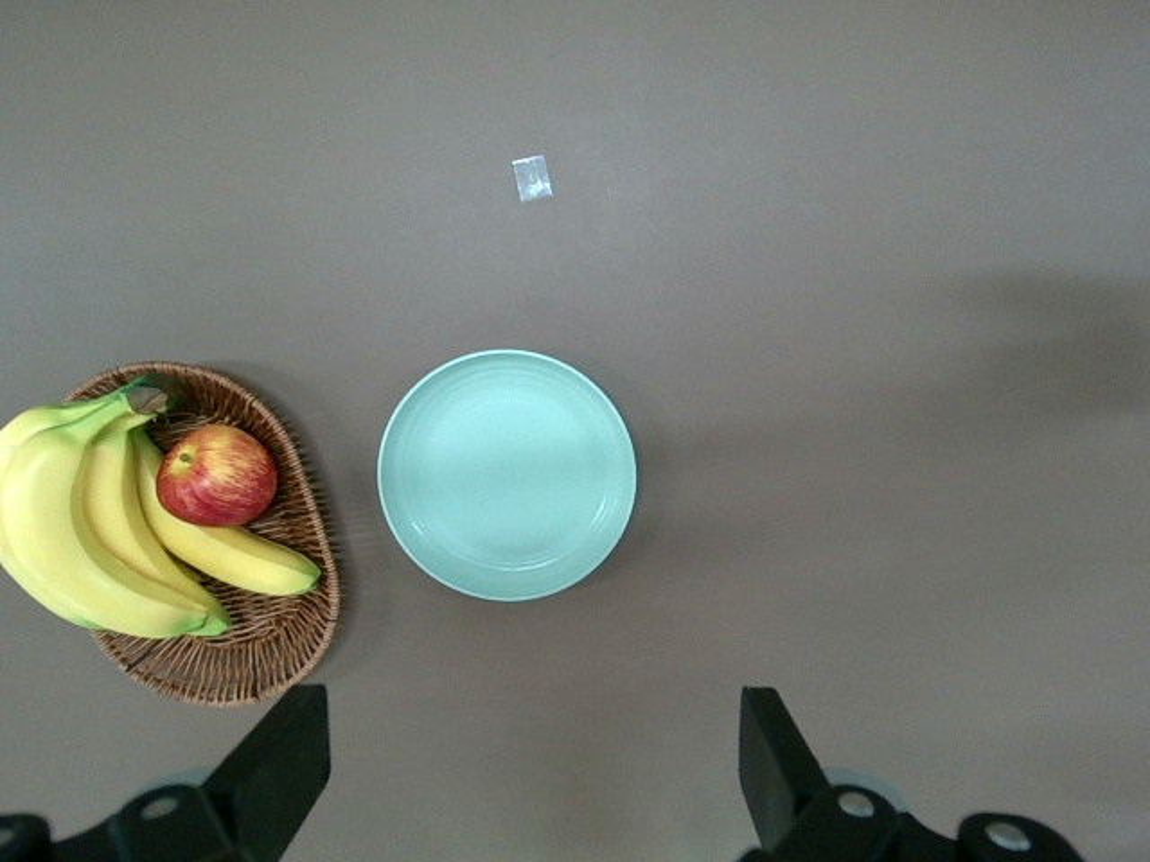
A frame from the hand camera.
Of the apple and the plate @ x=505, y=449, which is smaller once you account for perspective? The apple.
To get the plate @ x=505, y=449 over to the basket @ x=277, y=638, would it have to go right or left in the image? Left.
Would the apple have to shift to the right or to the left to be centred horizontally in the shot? Right.
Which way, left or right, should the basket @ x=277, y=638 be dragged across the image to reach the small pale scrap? Right.
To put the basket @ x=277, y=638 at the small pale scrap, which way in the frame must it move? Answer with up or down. Up.
